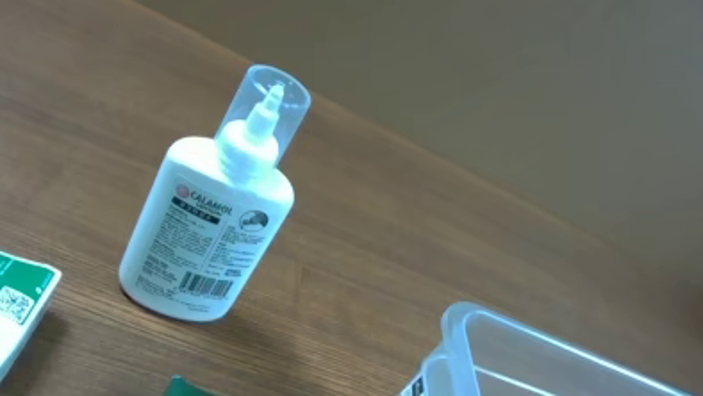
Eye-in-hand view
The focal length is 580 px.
From this vantage point, how far off is the surface at <289, 355>?
325 millimeters
Going by depth from the camera, is the surface at <521, 86> the nearer one relative to the surface at <491, 371>?
no
What is the distance between the surface at <502, 132> and the surface at <421, 61>, measured point to point?
125 millimeters
Which is farther from the spot the photo was taken from, the surface at <421, 61> or the surface at <487, 366>?
the surface at <421, 61>
How far are the surface at <487, 366> and the surface at <491, 371> from each other?
5 millimeters
